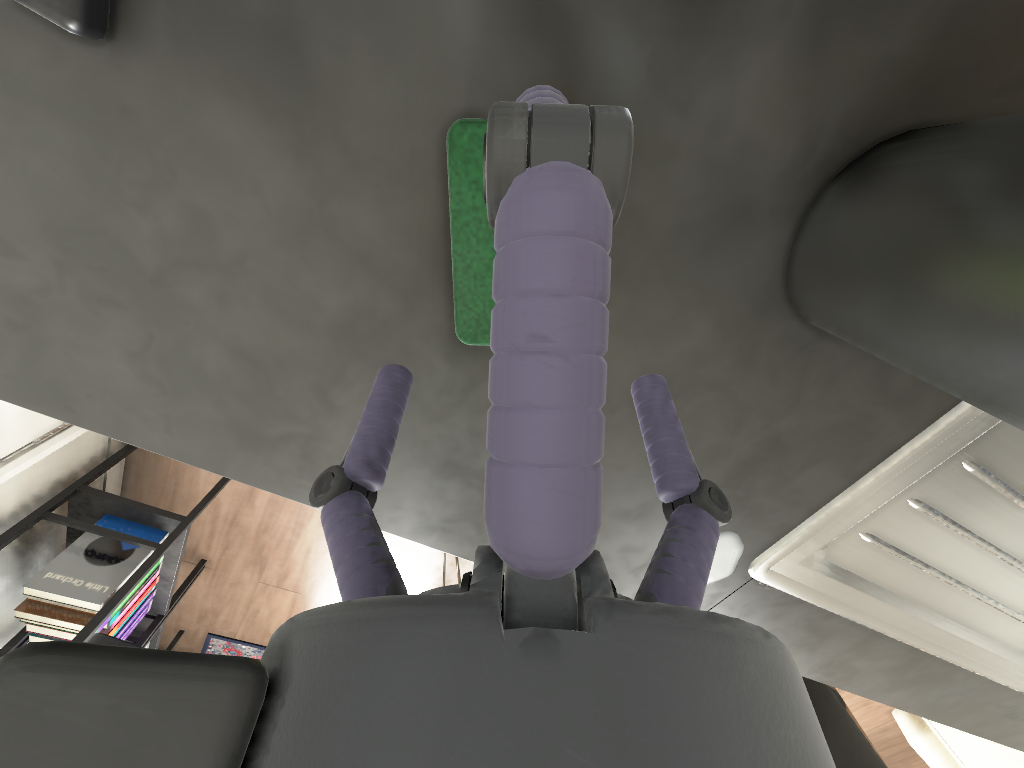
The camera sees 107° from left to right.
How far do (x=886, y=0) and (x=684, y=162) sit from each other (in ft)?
0.30

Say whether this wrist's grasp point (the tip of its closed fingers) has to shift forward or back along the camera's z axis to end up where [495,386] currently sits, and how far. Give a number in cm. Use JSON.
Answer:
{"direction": "back", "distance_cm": 8.7}

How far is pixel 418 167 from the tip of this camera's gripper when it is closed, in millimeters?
108

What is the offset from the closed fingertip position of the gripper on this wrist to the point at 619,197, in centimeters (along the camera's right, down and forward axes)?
(0.7, 0.1, -8.7)

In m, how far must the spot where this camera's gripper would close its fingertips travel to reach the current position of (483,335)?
0.06

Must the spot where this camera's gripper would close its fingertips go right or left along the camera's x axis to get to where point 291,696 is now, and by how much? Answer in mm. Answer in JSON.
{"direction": "left", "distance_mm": 27}

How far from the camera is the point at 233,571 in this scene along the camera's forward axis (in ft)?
5.33

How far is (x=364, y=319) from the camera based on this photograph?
0.703ft

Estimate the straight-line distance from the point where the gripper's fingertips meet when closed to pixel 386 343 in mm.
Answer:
121

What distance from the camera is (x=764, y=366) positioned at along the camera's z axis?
0.777ft

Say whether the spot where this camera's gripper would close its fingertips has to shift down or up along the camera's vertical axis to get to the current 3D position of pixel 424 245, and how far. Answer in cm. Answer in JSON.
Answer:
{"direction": "up", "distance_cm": 5.0}

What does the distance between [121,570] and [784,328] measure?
1.60 m

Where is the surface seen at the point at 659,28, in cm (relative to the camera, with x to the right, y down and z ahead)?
(6.2, -14.9, 15.8)

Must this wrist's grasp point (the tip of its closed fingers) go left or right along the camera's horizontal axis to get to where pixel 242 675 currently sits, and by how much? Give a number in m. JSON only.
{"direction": "left", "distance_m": 0.032}

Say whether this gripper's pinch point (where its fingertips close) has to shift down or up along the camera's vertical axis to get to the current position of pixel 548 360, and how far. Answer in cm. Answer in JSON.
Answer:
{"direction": "down", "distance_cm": 1.9}

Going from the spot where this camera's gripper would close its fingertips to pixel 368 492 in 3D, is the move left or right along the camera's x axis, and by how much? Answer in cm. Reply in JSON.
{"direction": "left", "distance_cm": 5.1}

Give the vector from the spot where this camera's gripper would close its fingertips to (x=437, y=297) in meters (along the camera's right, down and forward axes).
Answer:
(-0.046, -0.026, 0.080)

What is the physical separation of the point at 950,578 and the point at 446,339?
0.52 metres

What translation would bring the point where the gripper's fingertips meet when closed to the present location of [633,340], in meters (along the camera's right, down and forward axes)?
(0.068, -0.004, 0.096)

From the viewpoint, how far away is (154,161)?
0.17m
